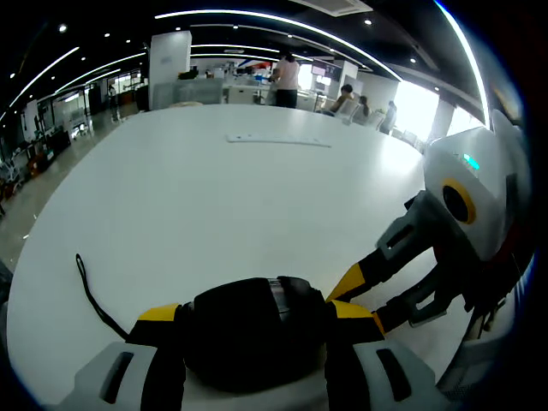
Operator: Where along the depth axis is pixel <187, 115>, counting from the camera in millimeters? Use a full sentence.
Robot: Seen from the camera, pixel <187, 115> lies at a depth of 600 mm.
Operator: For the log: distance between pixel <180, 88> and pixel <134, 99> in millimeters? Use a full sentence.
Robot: The real-world distance between pixel <180, 88> and pixel <134, 99> is approximately 4831 mm.
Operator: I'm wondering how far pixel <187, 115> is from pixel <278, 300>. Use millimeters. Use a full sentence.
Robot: The segment joining pixel <278, 300> and pixel <187, 115> has a length of 758 mm.
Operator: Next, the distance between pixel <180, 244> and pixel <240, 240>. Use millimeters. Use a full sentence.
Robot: The distance of pixel <180, 244> from pixel <240, 240> is about 67 mm.
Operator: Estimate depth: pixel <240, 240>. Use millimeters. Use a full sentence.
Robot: Looking through the camera, pixel <240, 240> is about 197 mm away.
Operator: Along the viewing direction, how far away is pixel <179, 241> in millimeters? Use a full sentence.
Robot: The picture puts pixel <179, 241> at a depth of 182 mm.
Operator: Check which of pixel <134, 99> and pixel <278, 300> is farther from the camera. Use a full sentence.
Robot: Of pixel <134, 99> and pixel <278, 300>, the one farther from the camera is pixel <134, 99>.
